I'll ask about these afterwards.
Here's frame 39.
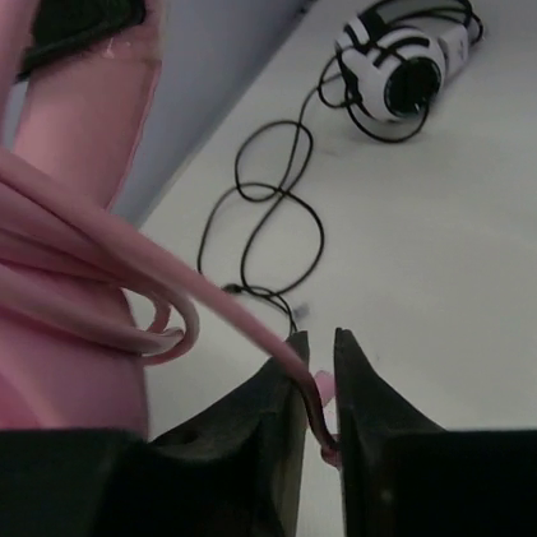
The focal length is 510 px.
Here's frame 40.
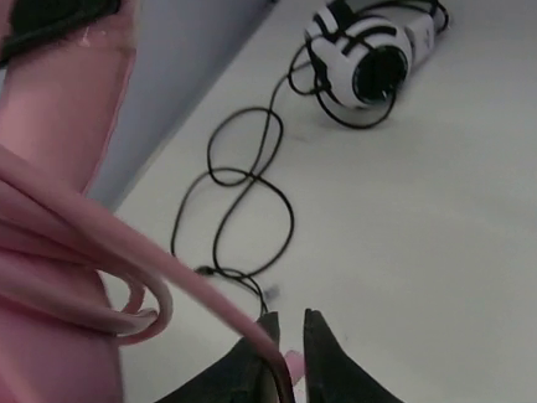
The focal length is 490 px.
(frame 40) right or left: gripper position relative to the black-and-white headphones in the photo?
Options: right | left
left
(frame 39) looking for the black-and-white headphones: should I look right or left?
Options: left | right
right
